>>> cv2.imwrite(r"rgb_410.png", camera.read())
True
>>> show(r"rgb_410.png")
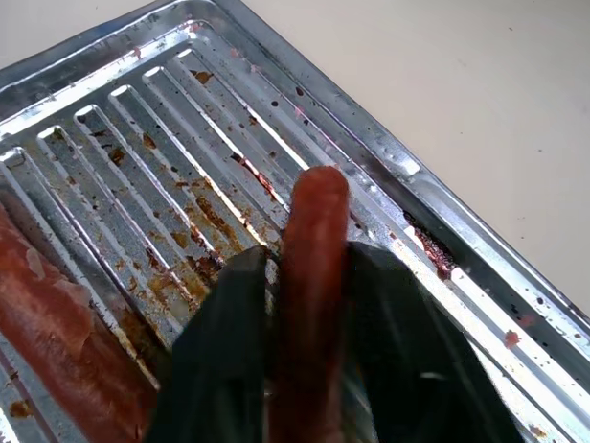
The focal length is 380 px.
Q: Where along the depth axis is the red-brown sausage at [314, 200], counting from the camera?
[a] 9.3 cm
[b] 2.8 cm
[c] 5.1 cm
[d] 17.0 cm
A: [a] 9.3 cm
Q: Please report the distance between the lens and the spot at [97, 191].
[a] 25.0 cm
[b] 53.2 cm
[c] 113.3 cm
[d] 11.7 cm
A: [d] 11.7 cm
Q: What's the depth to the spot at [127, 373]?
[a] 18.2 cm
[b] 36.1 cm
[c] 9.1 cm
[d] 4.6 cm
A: [c] 9.1 cm
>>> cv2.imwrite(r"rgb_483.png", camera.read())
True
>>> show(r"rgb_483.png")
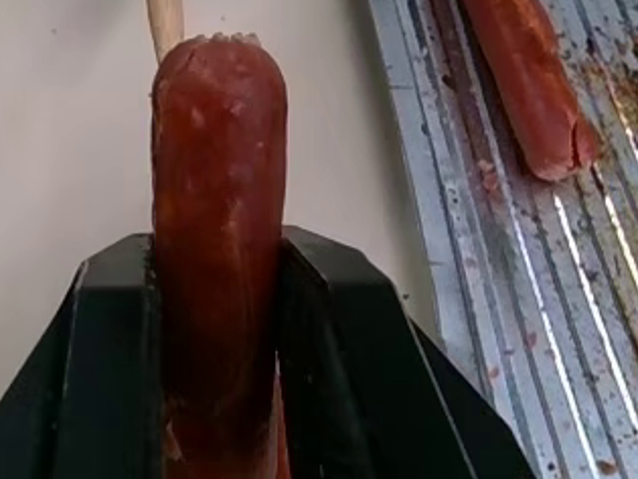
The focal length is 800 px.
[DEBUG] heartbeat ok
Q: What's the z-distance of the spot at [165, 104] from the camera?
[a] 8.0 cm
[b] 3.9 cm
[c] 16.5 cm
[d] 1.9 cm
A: [a] 8.0 cm
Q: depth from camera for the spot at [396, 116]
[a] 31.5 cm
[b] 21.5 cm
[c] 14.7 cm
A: [b] 21.5 cm
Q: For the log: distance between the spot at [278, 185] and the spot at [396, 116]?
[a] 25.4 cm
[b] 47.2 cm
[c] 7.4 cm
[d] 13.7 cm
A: [d] 13.7 cm
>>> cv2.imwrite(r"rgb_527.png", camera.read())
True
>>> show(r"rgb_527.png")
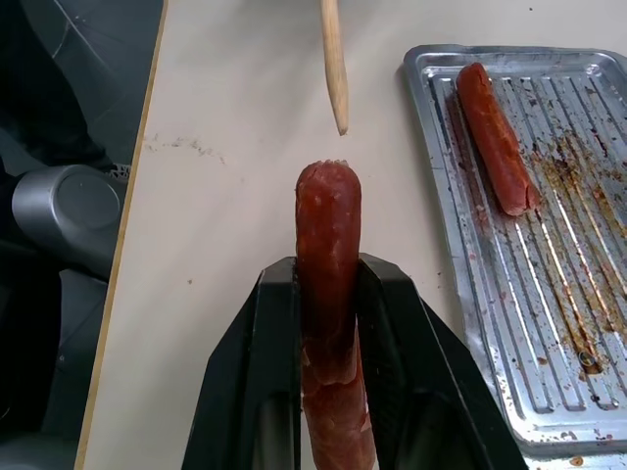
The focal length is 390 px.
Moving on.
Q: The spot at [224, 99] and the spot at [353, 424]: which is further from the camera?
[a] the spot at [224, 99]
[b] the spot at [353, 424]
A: [a] the spot at [224, 99]
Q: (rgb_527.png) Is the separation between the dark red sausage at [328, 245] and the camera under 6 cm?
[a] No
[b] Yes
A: [a] No
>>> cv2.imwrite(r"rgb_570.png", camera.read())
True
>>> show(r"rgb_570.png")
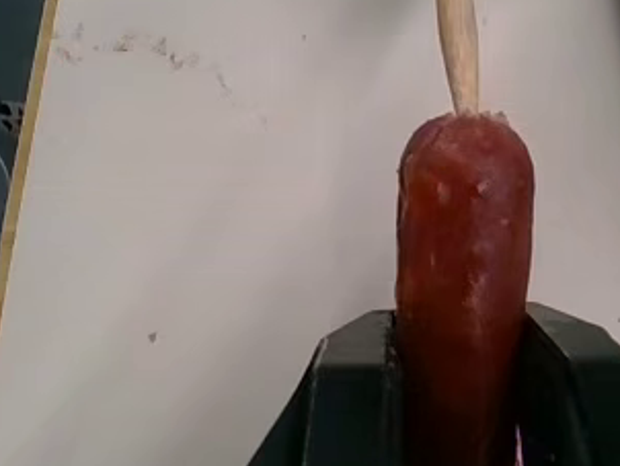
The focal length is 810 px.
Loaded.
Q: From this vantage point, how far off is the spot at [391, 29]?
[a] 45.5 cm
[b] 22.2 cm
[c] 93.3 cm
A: [b] 22.2 cm
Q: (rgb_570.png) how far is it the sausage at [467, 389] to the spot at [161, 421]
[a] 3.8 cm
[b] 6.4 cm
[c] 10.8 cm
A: [c] 10.8 cm
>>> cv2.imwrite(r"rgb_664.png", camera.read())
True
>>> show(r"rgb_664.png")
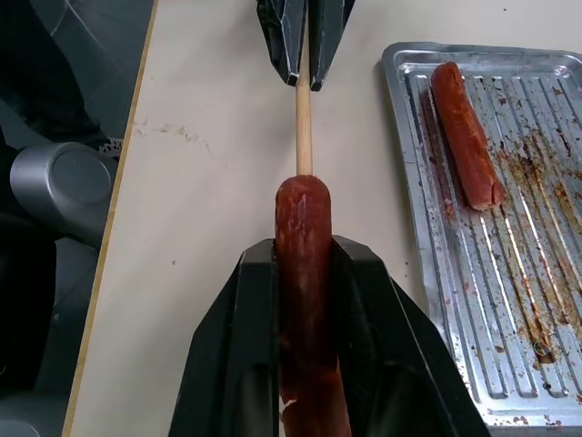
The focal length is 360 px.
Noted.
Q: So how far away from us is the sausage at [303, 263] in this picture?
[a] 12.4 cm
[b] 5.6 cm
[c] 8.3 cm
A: [c] 8.3 cm
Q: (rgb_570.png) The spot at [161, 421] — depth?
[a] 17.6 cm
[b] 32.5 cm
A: [a] 17.6 cm
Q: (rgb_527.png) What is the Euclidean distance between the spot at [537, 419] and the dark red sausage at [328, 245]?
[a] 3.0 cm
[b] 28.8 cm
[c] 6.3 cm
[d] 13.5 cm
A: [d] 13.5 cm
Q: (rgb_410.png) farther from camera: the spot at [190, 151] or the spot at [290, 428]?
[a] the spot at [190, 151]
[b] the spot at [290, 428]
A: [a] the spot at [190, 151]
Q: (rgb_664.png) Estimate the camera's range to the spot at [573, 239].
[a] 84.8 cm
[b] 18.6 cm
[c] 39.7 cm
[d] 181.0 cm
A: [b] 18.6 cm
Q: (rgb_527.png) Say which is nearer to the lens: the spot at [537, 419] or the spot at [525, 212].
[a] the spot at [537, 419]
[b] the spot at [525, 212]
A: [a] the spot at [537, 419]
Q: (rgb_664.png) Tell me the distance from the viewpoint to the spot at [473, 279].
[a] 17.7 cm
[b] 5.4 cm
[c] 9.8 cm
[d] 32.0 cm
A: [a] 17.7 cm
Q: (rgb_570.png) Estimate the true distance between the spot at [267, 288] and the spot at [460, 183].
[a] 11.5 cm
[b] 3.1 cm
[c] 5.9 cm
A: [a] 11.5 cm
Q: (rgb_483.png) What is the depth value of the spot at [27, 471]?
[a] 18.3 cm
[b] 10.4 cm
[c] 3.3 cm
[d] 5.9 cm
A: [d] 5.9 cm
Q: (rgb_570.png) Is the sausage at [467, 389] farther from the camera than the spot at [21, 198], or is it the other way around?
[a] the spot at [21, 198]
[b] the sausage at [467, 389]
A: [a] the spot at [21, 198]
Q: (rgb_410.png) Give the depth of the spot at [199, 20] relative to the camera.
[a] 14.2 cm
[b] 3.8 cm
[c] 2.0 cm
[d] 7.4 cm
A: [a] 14.2 cm
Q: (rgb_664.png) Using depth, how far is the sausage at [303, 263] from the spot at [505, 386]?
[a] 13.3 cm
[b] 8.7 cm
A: [a] 13.3 cm
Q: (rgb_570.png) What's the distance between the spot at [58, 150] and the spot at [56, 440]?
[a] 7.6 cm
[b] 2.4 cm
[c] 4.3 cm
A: [a] 7.6 cm
